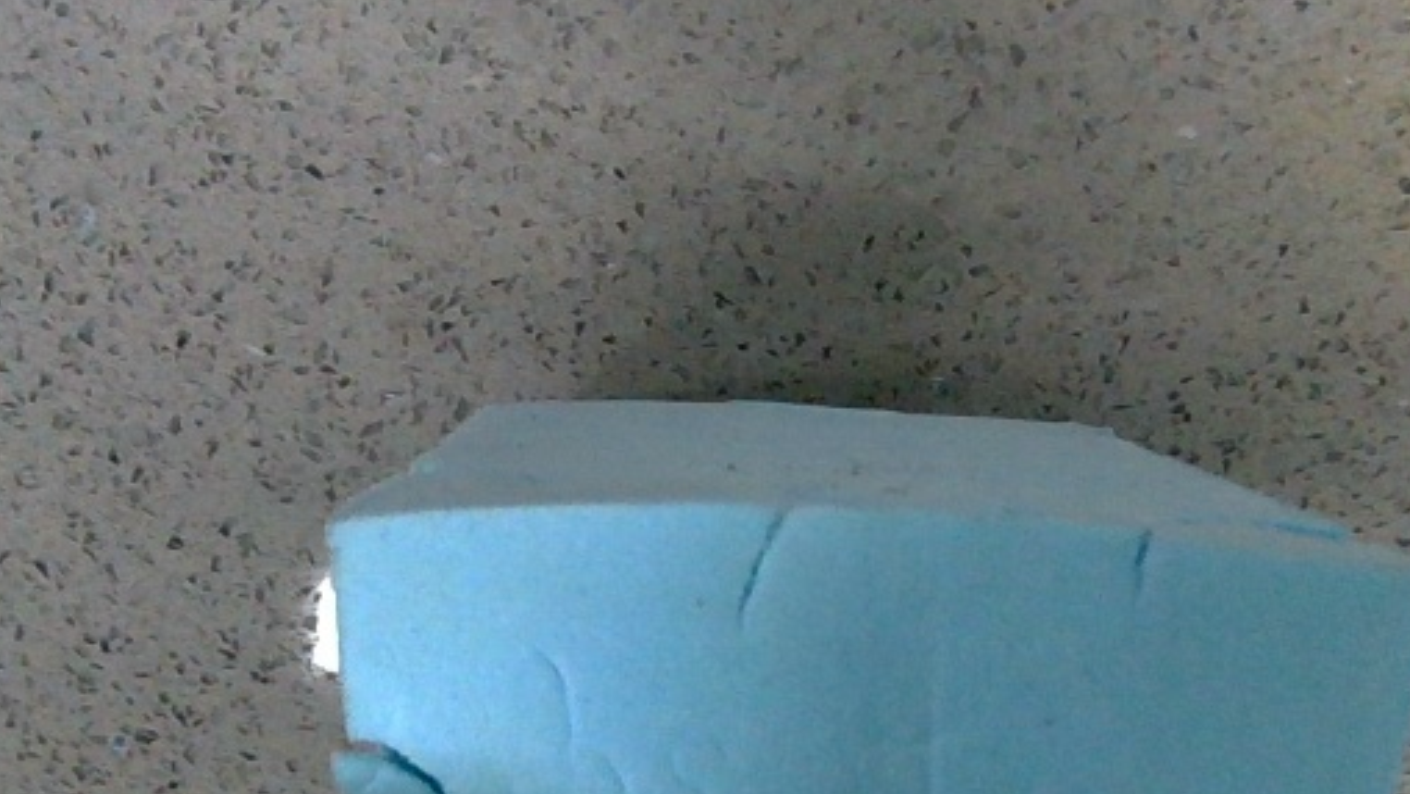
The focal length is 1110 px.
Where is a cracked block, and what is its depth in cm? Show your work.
Location: (847, 789)
Edge pixels: (342, 787), (1391, 787)
Size in pixels = 1391 - 342 = 1049 px
Actual size ≈ 6.1 cm
Depth = focal length * actual size / size in pixels = 1110 * 6.1 / 1049 = 6.5 cm
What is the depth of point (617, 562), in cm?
6.1
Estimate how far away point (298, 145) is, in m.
0.177
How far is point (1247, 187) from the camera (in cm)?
18.2
